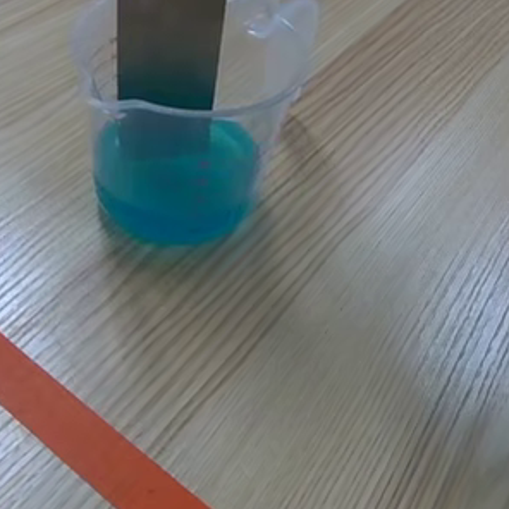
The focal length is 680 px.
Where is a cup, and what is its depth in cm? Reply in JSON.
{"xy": [176, 169], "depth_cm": 26.1}
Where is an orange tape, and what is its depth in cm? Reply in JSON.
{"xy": [138, 487], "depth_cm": 22.6}
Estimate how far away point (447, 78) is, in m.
0.427
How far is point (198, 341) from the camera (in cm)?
27.0
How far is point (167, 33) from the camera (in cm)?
25.0
